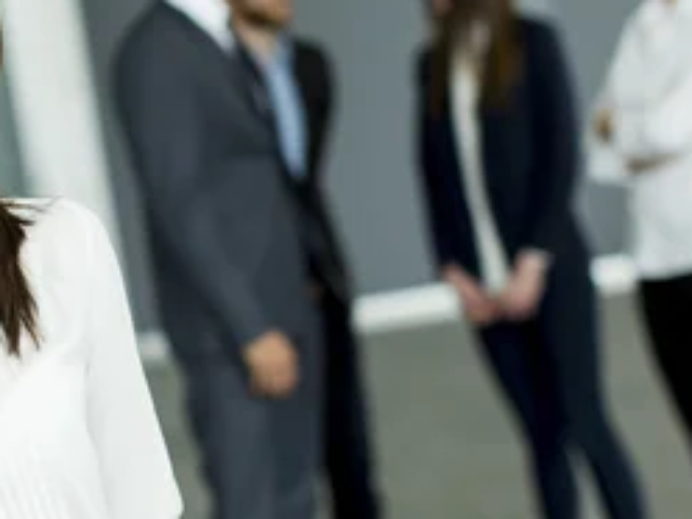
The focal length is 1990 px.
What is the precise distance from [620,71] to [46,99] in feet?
14.9

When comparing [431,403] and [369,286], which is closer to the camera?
[431,403]

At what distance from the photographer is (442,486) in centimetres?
785

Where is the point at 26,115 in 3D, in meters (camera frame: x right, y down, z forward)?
(-1.27, -0.57, 7.83)

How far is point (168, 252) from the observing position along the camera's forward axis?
14.7 feet

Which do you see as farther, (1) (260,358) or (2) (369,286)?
(2) (369,286)

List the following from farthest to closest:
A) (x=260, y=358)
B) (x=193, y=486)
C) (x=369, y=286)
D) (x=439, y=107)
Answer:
(x=369, y=286) > (x=193, y=486) > (x=439, y=107) > (x=260, y=358)

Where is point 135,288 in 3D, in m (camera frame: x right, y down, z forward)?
(-1.29, 0.18, 12.17)

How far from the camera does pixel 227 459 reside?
4.47 meters

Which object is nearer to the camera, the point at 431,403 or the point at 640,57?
the point at 640,57

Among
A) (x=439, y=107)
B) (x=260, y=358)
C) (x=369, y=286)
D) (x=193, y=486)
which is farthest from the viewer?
(x=369, y=286)

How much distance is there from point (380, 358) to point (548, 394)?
241 inches

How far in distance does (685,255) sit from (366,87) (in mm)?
7581

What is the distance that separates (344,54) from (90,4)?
1.57 m

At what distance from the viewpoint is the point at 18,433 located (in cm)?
171

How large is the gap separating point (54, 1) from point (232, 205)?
6122mm

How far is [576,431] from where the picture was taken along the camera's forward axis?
5062 millimetres

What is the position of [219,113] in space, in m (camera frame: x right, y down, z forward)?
(-0.28, -0.32, 4.38)

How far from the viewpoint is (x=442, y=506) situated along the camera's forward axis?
7485 mm

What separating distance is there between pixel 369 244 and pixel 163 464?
10.2 m

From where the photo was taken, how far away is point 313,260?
16.3 ft

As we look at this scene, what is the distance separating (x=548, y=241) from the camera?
501 cm

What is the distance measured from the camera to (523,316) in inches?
200
